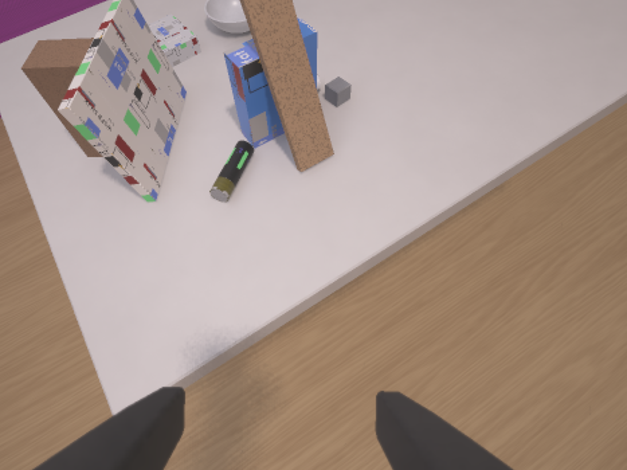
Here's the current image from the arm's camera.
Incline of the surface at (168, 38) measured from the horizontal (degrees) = 0
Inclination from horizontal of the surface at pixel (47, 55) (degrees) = 0
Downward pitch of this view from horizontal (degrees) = 58
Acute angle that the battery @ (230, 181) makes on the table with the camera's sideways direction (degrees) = 72
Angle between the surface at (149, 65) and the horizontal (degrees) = 79
